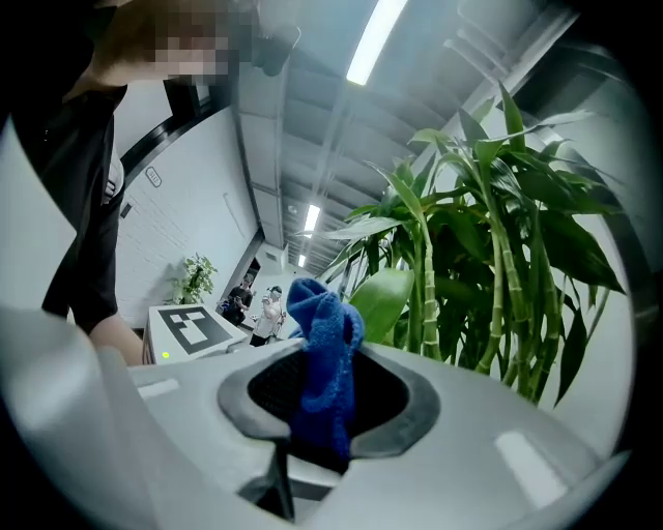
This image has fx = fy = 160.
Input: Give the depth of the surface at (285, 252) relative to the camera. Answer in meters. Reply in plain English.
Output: The surface at (285, 252) lies at roughly 5.053 m from the camera.
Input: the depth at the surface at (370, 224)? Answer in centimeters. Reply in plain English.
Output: The surface at (370, 224) is at a depth of 24.5 cm.
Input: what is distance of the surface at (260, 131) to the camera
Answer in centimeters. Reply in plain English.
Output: The surface at (260, 131) lies at roughly 149.3 cm from the camera.
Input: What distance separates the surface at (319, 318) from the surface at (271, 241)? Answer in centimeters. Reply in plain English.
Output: The direct distance between the surface at (319, 318) and the surface at (271, 241) works out to 481.3 cm.
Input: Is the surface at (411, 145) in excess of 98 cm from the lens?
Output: yes
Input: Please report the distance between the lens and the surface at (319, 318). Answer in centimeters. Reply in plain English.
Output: The distance from the camera to the surface at (319, 318) is 9.4 cm.
